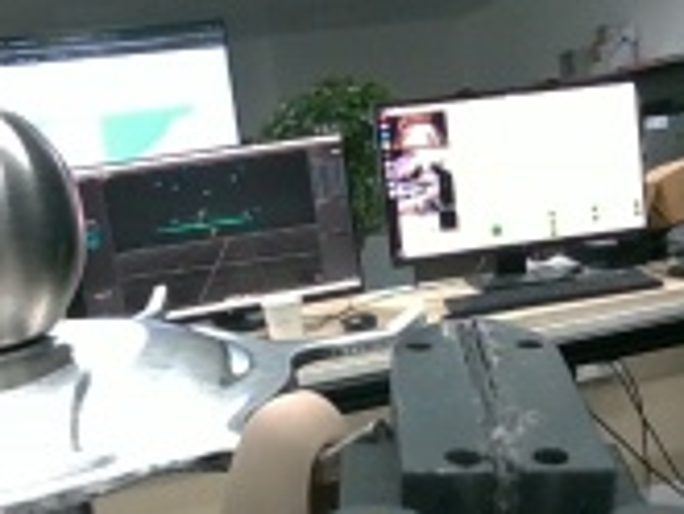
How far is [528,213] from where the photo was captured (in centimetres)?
200.8

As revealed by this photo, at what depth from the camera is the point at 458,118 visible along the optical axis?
196.4cm

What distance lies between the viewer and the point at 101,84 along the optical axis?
5077mm

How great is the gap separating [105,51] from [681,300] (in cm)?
418.5

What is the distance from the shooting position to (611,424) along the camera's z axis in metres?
1.72

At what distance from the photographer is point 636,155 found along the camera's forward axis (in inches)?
79.03

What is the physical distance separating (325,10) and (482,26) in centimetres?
118.8

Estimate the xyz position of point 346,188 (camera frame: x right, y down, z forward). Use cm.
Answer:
(1.3, -14.7, 199.6)

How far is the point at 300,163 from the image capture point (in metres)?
1.97

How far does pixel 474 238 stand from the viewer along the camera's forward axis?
2008mm

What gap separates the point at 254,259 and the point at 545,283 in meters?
0.64

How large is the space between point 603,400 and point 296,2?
198.13 inches

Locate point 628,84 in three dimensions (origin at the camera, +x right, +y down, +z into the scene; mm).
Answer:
(633, -377, 1984)

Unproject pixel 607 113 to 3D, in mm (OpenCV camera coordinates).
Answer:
(589, -314, 1989)

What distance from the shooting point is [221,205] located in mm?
1966

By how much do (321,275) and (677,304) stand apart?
2.882 ft

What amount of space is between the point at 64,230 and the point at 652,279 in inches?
69.93

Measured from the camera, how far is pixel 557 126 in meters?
1.98
